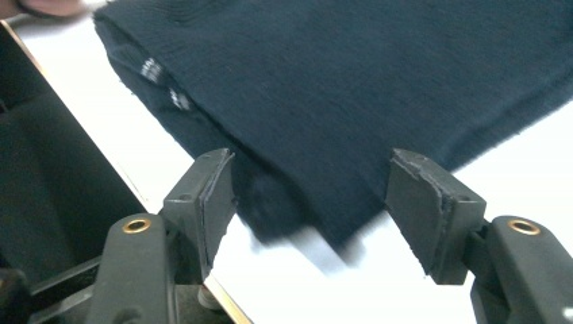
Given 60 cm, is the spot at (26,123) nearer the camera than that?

yes

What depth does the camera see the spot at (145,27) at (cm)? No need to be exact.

18 cm

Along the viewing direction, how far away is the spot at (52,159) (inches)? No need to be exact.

10 in

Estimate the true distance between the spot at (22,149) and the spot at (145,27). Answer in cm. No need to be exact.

19 cm

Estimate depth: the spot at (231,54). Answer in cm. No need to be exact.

17 cm

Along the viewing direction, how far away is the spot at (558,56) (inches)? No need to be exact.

7 in

